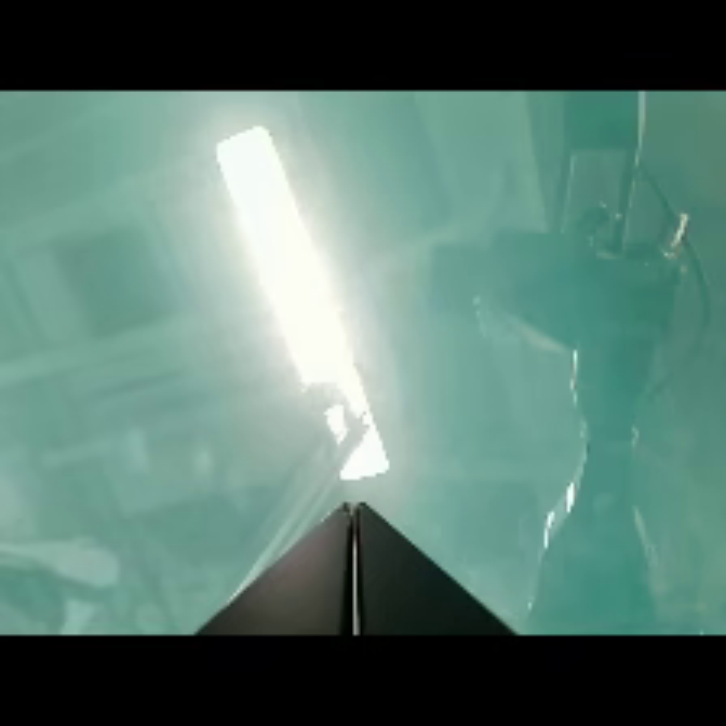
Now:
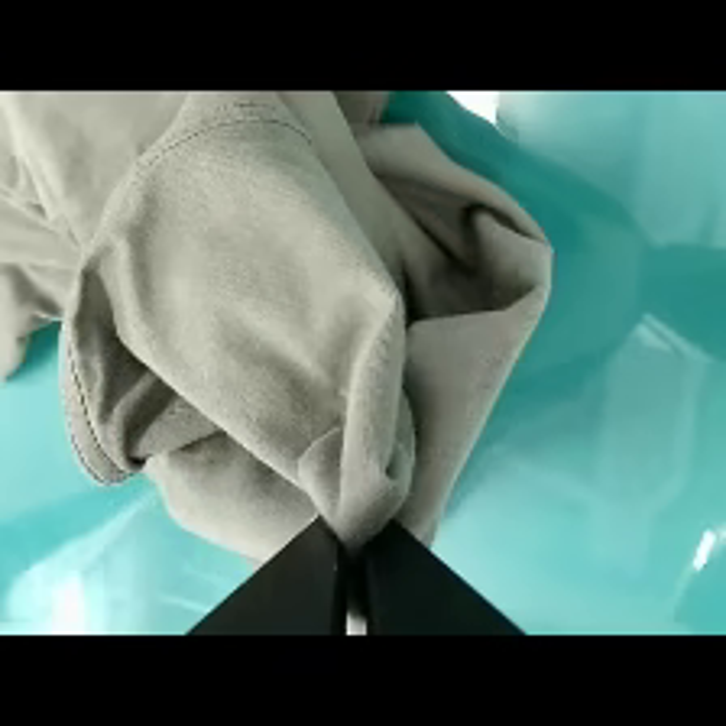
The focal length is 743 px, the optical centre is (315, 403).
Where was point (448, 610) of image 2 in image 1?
on the gripper
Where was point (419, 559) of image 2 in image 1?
on the gripper
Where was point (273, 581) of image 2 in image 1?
on the gripper
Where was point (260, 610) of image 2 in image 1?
on the gripper
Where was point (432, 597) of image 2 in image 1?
on the gripper
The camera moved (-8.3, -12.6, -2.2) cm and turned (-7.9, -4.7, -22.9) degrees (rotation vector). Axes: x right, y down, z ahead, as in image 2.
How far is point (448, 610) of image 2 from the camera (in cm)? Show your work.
In image 1: it moves with the camera, so can't triangulate
Depth ≈ 13.3 cm
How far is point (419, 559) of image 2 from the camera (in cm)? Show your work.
In image 1: it moves with the camera, so can't triangulate
Depth ≈ 15.5 cm
